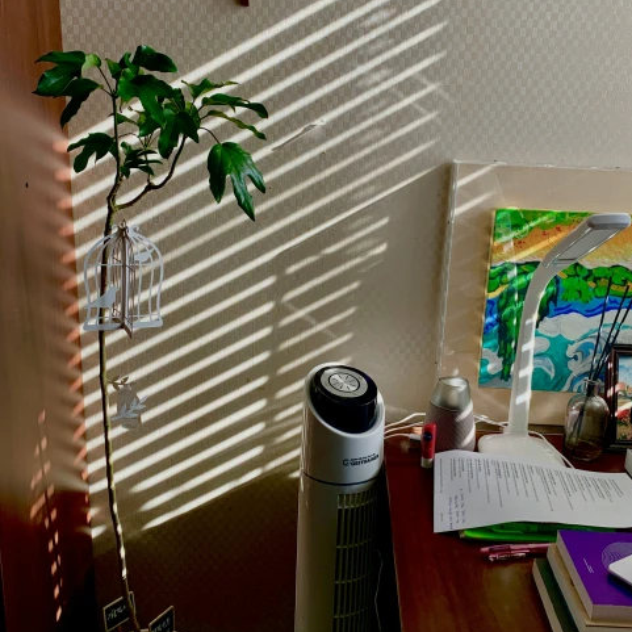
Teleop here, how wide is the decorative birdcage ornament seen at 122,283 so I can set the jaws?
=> Somewhere near 0.11 metres.
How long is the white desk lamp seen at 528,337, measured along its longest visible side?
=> About 0.39 metres, I think.
